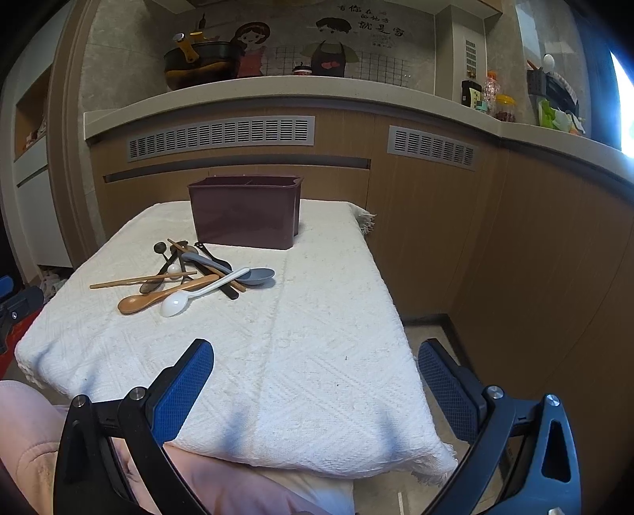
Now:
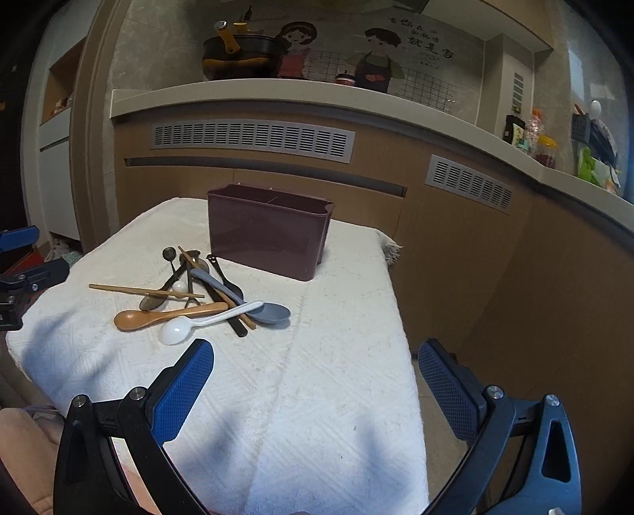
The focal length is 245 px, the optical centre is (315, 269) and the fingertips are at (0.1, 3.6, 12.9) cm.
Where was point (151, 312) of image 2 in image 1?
[150, 293]
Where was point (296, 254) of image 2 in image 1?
[274, 229]
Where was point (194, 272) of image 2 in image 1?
[185, 255]
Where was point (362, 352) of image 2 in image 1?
[345, 296]
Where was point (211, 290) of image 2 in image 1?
[201, 267]
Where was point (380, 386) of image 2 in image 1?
[366, 322]
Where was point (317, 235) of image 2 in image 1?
[290, 207]
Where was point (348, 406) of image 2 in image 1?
[337, 340]
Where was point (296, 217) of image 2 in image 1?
[269, 193]
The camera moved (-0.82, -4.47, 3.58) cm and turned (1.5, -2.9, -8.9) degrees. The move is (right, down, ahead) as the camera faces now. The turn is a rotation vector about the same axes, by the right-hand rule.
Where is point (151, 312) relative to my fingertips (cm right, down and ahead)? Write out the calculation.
In image 1: (150, 293)
Lens distortion: too large to triangulate
Depth by eye ≈ 23.6 cm
Right of the camera ≈ -19.3 cm
Down from the camera ≈ 5.1 cm
Offset = (right, down, depth) − fingertips = (-19.3, 5.1, 23.6) − (0.1, 3.6, 12.9) = (-19.4, 1.5, 10.7) cm
Would closing now pinch that exact spot? no
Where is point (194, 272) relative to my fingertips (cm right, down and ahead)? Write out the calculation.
In image 1: (185, 255)
Lens distortion: too large to triangulate
Depth by eye ≈ 30.4 cm
Right of the camera ≈ -16.5 cm
Down from the camera ≈ 0.5 cm
Offset = (right, down, depth) − fingertips = (-16.5, 0.5, 30.4) − (0.1, 3.6, 12.9) = (-16.6, -3.1, 17.5) cm
Would closing now pinch that exact spot? no
